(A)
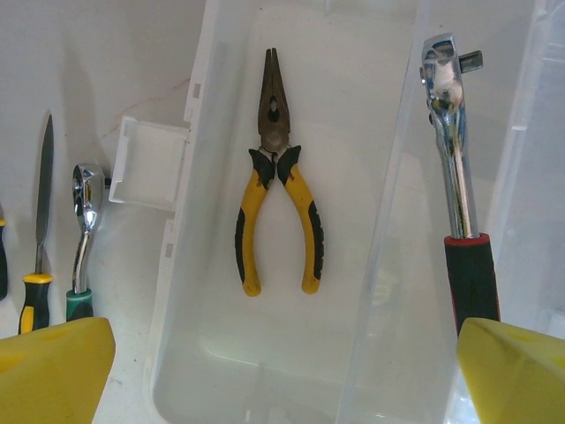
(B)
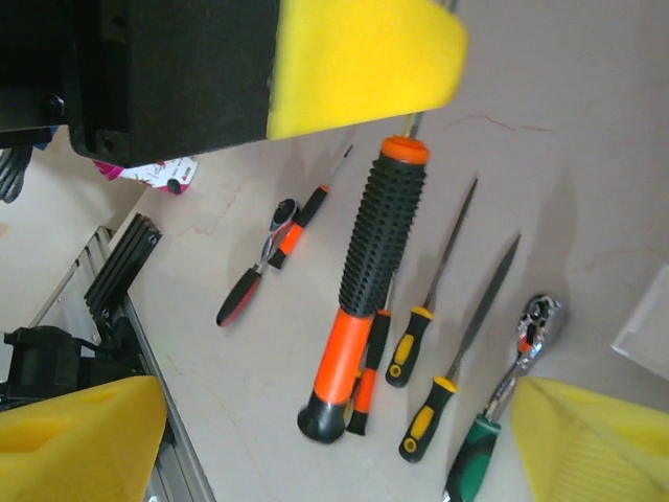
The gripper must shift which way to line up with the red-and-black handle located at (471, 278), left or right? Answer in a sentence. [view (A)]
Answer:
To reach the red-and-black handle located at (471, 278), the hand has to go right.
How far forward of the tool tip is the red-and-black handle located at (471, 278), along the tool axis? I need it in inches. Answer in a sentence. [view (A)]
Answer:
The forward distance from the fingertips along the tool axis to the red-and-black handle located at (471, 278) is 1.9 inches.
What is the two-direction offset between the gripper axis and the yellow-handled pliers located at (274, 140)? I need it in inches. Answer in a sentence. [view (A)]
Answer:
Before approaching the yellow-handled pliers located at (274, 140), the arm must first move 0.3 inches to the left and 0.5 inches up.
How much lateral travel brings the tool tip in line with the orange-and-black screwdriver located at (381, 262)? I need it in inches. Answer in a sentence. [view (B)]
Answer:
Measured left/right from the fingertips, the orange-and-black screwdriver located at (381, 262) sits 0.4 inches to the right.
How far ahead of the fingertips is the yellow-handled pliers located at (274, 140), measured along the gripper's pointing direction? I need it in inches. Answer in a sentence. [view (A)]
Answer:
Along the tool axis, the yellow-handled pliers located at (274, 140) sit beyond the tool tip by 6.0 inches.
